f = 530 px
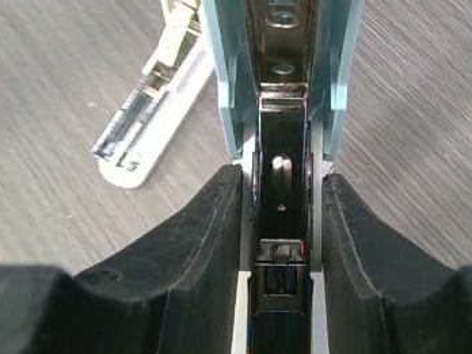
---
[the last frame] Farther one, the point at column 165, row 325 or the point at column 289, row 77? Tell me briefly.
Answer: Probably the point at column 289, row 77.
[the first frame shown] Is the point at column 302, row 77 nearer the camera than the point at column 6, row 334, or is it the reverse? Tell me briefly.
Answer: The point at column 6, row 334, I think.
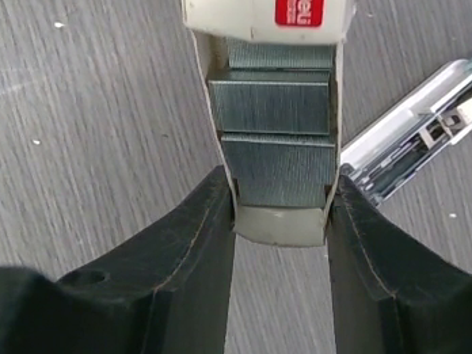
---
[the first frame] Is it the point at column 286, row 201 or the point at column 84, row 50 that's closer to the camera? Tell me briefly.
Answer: The nearer one is the point at column 286, row 201.
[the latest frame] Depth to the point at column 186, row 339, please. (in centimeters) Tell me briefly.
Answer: 7.4 centimeters from the camera.
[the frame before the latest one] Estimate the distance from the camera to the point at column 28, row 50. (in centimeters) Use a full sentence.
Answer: The camera is 35.7 centimeters from the point at column 28, row 50.
